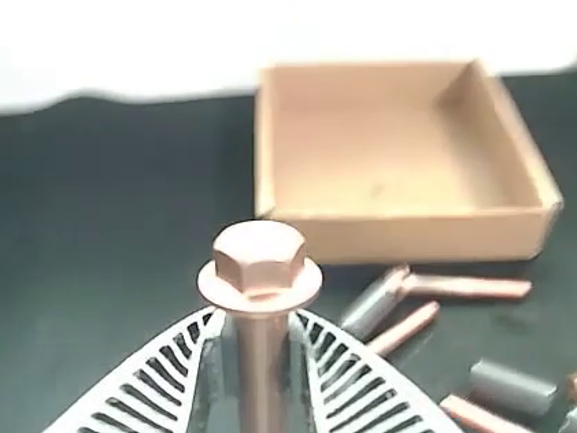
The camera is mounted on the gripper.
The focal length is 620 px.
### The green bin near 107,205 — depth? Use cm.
Not found

### Where in the image can you see a copper bolt?
258,287

